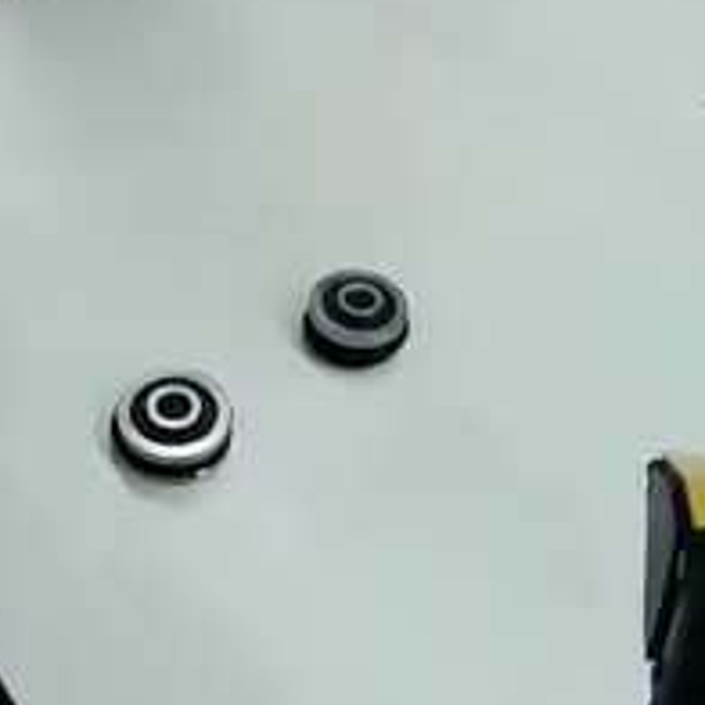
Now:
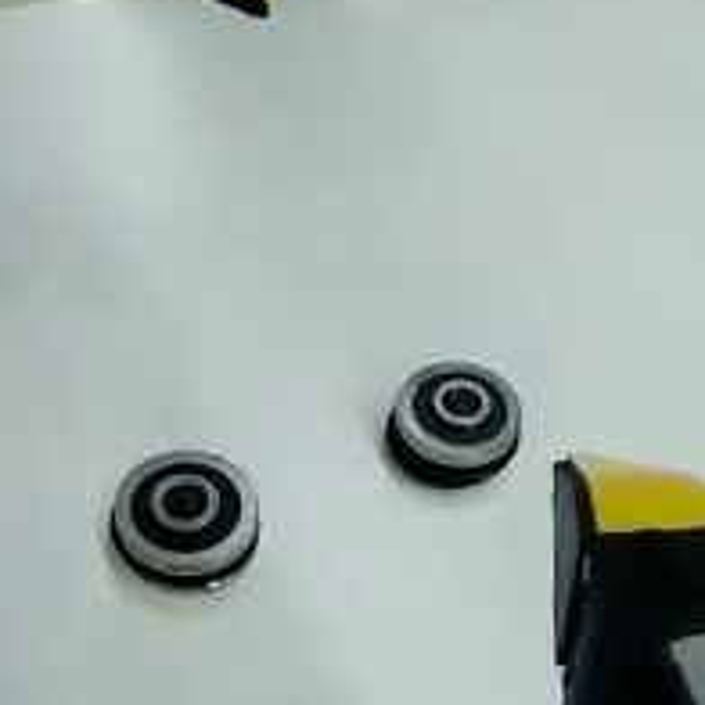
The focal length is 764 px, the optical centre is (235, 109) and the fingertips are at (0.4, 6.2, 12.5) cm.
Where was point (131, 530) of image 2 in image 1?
[135, 434]
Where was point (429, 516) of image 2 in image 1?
[349, 390]
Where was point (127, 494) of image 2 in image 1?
[124, 408]
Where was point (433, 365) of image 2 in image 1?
[331, 274]
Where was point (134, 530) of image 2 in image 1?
[138, 434]
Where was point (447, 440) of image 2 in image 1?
[354, 328]
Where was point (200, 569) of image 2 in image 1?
[194, 459]
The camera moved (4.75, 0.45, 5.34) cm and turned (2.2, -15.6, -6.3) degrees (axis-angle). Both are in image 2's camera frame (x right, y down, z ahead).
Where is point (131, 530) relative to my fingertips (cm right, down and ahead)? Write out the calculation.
In image 1: (135, 434)
Lens distortion: noticeable, but triangulation still works here
Corrected for the turn = (135, 434) rotated by (-2.2, 15.6, 6.3) degrees = (307, 466)
Parallax in x = 307 - 131 = 176 px
Pixels from centre = 307 - 235 = 72 px
Depth = (focal length * move right - pixels from centre * move ahead) / parallax = (764 * 4.75 - 72 * 5.34) / 176 = (3629 - 384.48) / 176 = 3244.52 / 176 = 18.4 cm
Right of the camera: about -2.8 cm
Down from the camera: about 11.4 cm
From the fingertips = (right, down, depth) - fingertips = (-2.8, 11.4, 18.4) - (0.4, 6.2, 12.5) = (-3.2, 5.2, 5.9) cm
Would the fingertips close on that exact spot? no
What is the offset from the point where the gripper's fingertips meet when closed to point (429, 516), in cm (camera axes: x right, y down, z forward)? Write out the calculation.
In image 1: (349, 390)
Lens distortion: too large to triangulate
Estimated depth: about 20.6 cm
Right of the camera: about 6.0 cm
Down from the camera: about 12.5 cm
From the fingertips = (right, down, depth) - fingertips = (6.0, 12.5, 20.6) - (0.4, 6.2, 12.5) = (5.6, 6.3, 8.1) cm
Would the fingertips close on that exact spot? no
